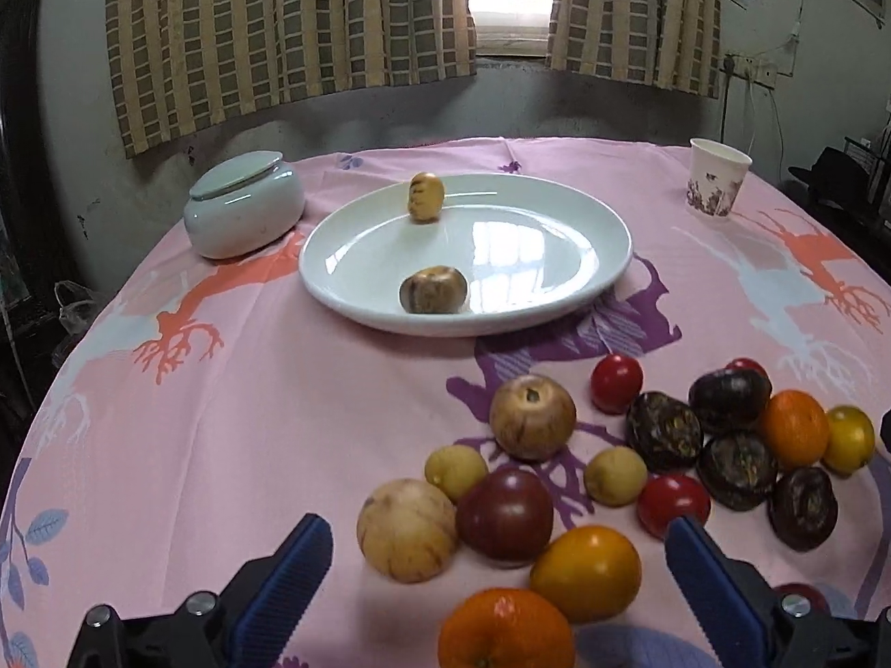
If the pale tan striped fruit at 407,529 were stacked directly on top of the yellow-orange round fruit at 586,574, which way would the pale tan striped fruit at 407,529 have to shift sideways in the image: left or right? Answer in JSON. Answer: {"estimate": "right"}
With the photo rotated by two full turns, is the patterned paper cup to the right or left of the small yellow striped fruit at 426,197? Answer in JSON. Answer: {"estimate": "right"}
If a sheet slid horizontally across the camera's lens and covered the patterned paper cup before the pale tan striped fruit at 407,529, which side did it come in from, right or left? Answer in JSON. Answer: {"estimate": "right"}
Suppose a toss meant for the dark maroon tomato at 506,514 hit the pale green lidded ceramic jar instead. Did it go wide to the right or left of the target, as seen by the camera? Answer in JSON. Answer: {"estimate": "left"}
Viewed upside down, would the small yellow striped fruit at 426,197 look lower in the photo than the yellow-orange round fruit at 586,574? Answer in JSON. Answer: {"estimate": "yes"}
When grasped by the same hand, would the bright orange citrus fruit at 506,651 stick out further from the fingers than the pale green lidded ceramic jar? Answer in JSON. Answer: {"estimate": "no"}
